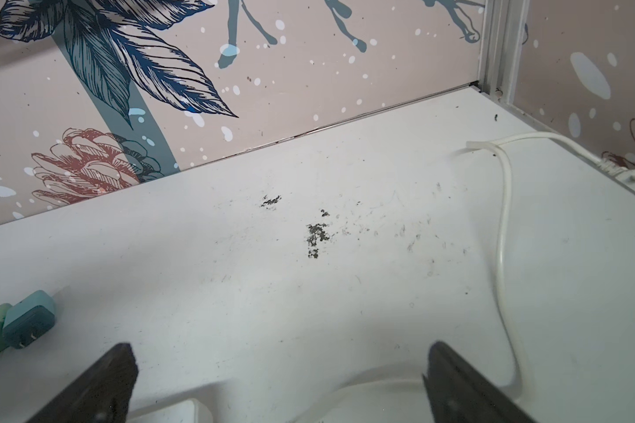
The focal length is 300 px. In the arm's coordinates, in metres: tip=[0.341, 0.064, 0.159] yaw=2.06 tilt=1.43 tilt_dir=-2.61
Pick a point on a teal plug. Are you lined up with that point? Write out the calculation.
Teal plug: pixel (29, 321)
Where the gripper would land if lowered vertically: below the picture
Error right in the picture: about -0.318 m
Error up in the picture: about 0.140 m
Picture right, in the arm's axes = (cos(yaw), sin(yaw)) = (cos(2.06), sin(2.06)) = (-0.470, 0.883)
Picture up, in the arm's axes = (-sin(yaw), cos(yaw)) = (-0.883, -0.470)
Move = error right * picture right + error up * picture up = -0.318 * (-0.470, 0.883) + 0.140 * (-0.883, -0.470) = (0.026, -0.347) m
New position = tip + move = (0.341, 0.064) + (0.026, -0.347) = (0.367, -0.283) m
Length of the move = sqrt(0.026^2 + (-0.347)^2) = 0.348 m
Lined up (within 0.02 m)? 0.348 >= 0.02, so no
